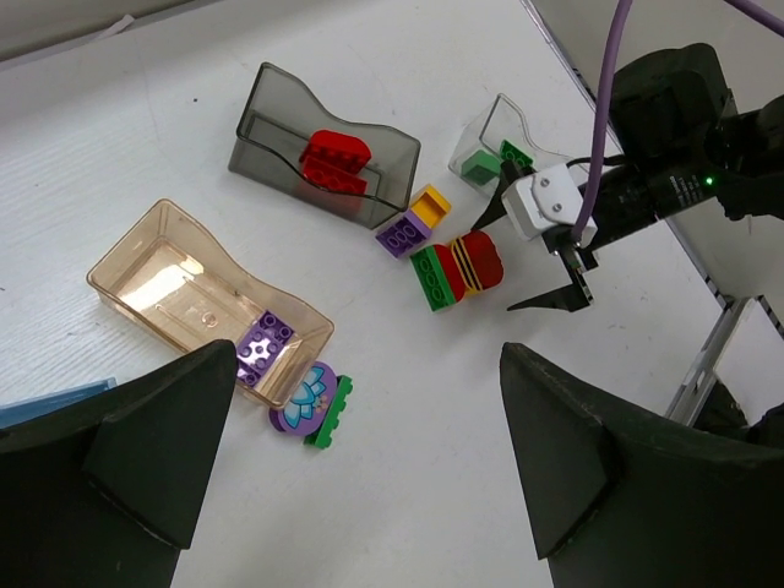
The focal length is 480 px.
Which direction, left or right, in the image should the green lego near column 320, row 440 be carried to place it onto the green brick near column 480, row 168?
right

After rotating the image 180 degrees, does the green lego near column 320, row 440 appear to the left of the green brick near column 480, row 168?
no

